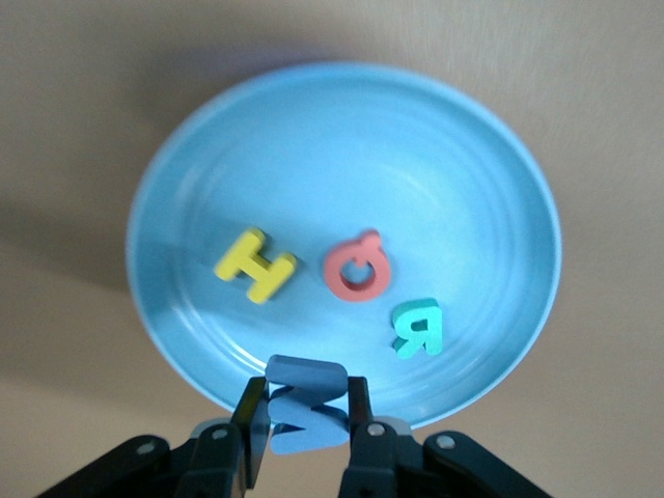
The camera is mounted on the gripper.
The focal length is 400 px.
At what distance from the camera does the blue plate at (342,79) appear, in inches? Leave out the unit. 5.8
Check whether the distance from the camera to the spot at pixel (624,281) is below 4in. No.
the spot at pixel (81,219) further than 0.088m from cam Yes.
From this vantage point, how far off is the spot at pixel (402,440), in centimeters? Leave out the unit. 11.7
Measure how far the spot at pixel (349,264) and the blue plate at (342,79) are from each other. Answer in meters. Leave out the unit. 0.087
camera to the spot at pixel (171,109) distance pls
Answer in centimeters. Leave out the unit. 17.3
